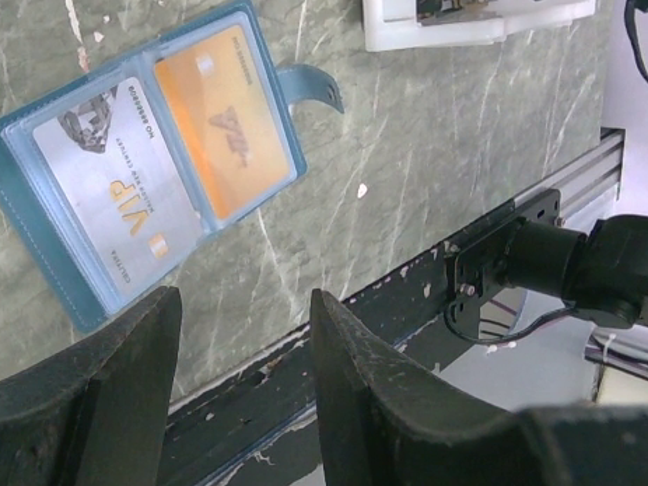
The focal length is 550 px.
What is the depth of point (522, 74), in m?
0.490
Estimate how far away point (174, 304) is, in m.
0.133
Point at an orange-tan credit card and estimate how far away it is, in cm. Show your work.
Location: (209, 81)
Edge pixels: (195, 43), (260, 196)
Size in pixels = √((260 − 195)² + (196 − 43)²) = 166 px
Real size ≈ 8.7 cm
Distance from the camera = focal length × real size / size in pixels = 550 × 8.7 / 166 = 28.8 cm
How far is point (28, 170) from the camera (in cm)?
21.7
